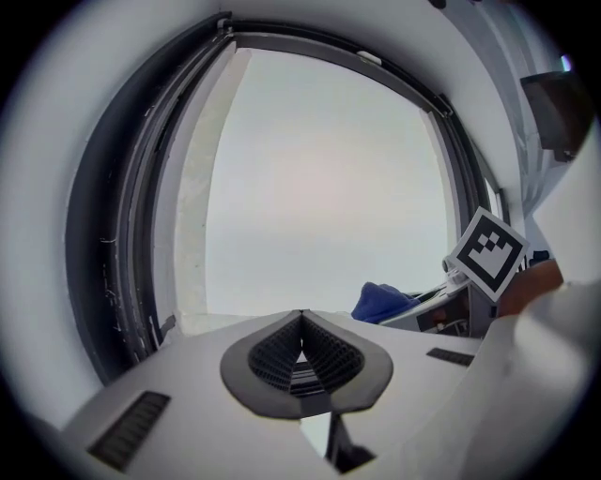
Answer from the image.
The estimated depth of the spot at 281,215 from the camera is 24.2 centimeters.
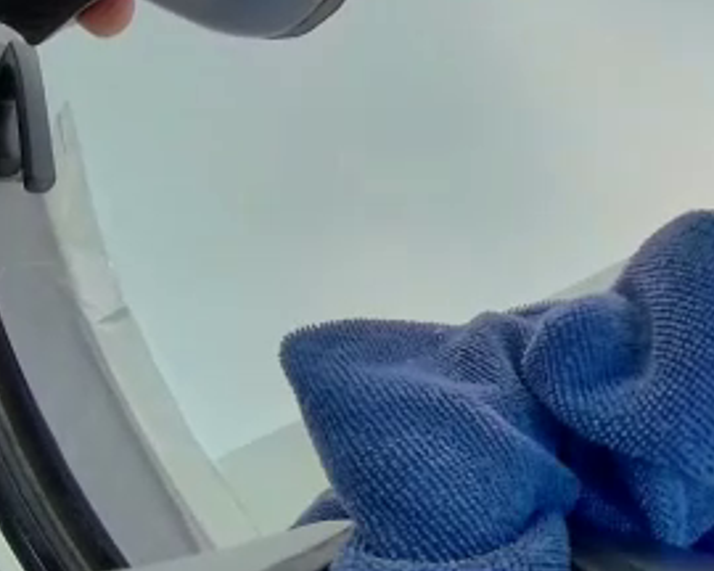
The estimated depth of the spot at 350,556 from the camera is 7.0 centimeters.
